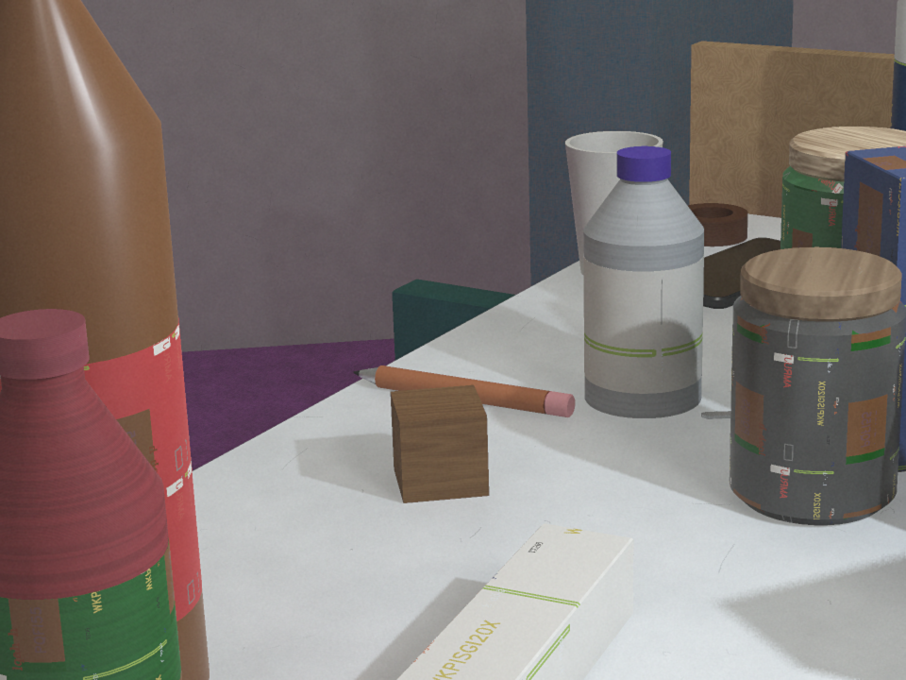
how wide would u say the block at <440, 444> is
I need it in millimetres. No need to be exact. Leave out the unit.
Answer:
48
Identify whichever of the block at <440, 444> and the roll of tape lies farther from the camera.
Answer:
roll of tape
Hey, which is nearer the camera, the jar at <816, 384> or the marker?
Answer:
jar
